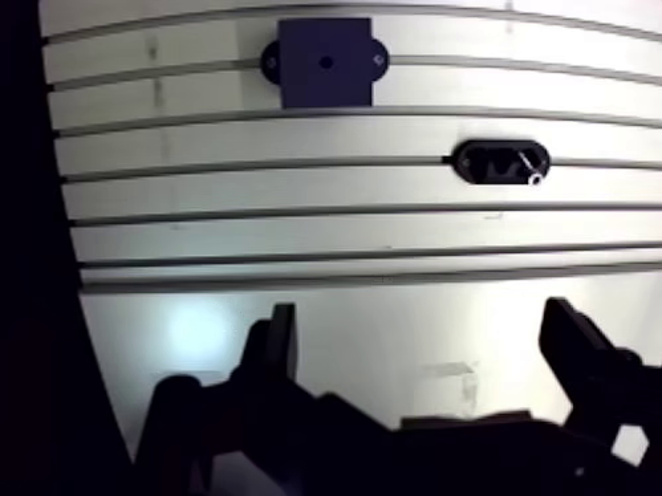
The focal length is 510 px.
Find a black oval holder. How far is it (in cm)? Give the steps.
Location: (503, 161)
Endpoints: (498, 139), (498, 185)
Span in pixels = 185 − 139 = 46 px
Physical span ≈ 4.6 cm
Depth = focal length × physical span ÷ span in pixels = 510 × 4.6 ÷ 46 = 51.0 cm
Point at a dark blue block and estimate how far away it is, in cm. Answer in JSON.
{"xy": [324, 61], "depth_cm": 38.8}
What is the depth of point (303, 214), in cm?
51.6
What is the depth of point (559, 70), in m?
0.464
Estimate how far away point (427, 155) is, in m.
0.498
